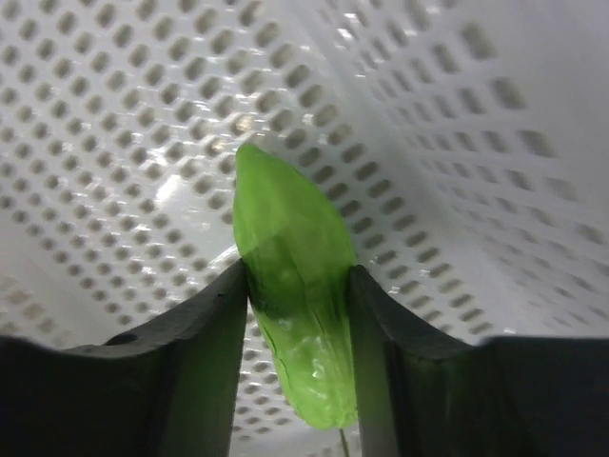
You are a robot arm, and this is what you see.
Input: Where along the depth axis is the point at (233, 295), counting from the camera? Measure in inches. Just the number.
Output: 4.6
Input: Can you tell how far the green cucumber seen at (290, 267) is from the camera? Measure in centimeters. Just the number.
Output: 13.3
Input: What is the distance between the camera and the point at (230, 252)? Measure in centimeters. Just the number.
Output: 18.3
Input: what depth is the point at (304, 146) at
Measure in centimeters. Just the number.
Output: 15.8
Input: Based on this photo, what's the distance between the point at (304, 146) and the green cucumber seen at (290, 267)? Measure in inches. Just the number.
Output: 2.1
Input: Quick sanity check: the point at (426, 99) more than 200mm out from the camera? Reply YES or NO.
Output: NO
